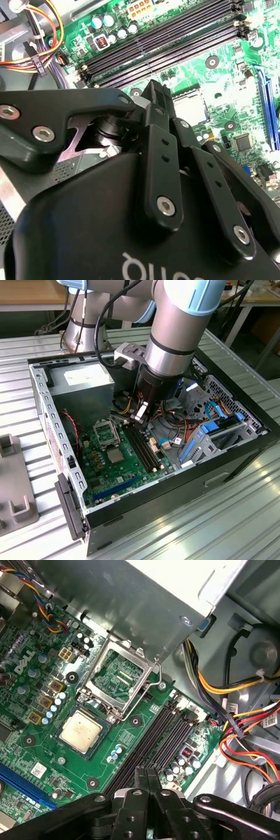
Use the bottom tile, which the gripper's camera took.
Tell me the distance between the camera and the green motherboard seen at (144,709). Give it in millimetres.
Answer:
227mm.
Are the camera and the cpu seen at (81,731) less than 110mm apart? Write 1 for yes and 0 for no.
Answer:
0
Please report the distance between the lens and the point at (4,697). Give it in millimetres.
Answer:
221mm.
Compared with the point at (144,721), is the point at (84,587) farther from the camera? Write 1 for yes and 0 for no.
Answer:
0
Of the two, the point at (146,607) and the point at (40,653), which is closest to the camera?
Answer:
The point at (146,607).
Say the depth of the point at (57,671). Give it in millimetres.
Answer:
222mm.
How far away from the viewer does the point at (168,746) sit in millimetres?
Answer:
223mm.
